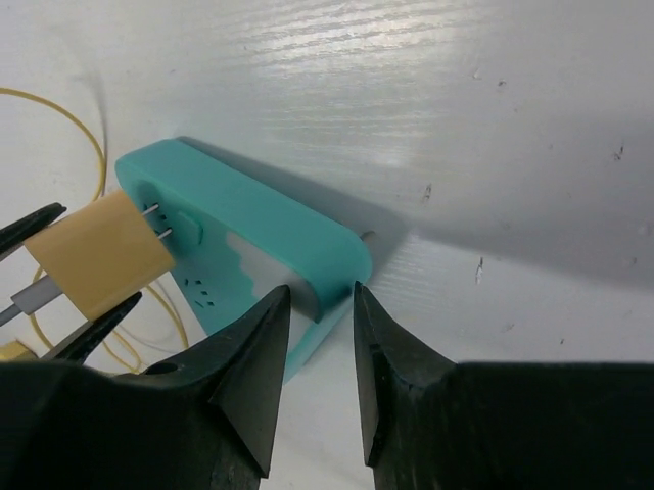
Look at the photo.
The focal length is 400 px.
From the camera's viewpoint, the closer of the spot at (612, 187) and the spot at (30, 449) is the spot at (30, 449).
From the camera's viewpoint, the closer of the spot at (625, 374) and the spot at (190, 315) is the spot at (625, 374).
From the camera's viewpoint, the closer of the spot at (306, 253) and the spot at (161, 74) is the spot at (306, 253).
